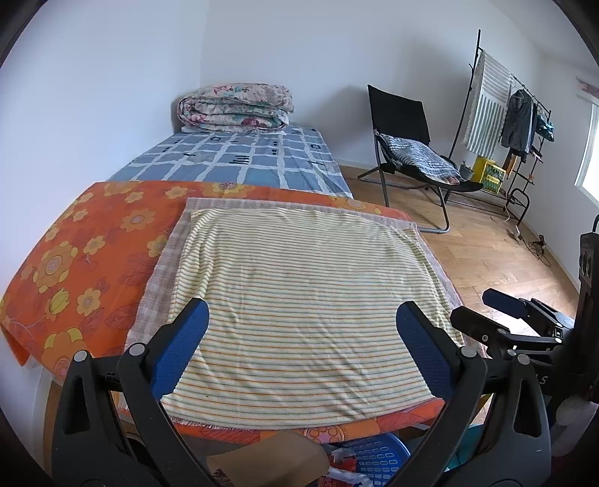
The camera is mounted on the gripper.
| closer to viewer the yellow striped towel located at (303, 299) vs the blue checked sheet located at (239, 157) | yellow striped towel |
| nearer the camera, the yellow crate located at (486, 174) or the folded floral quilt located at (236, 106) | folded floral quilt |
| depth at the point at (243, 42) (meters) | 1.28 |
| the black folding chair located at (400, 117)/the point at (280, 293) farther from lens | black folding chair located at (400, 117) |
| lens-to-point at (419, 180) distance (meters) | 1.05 |
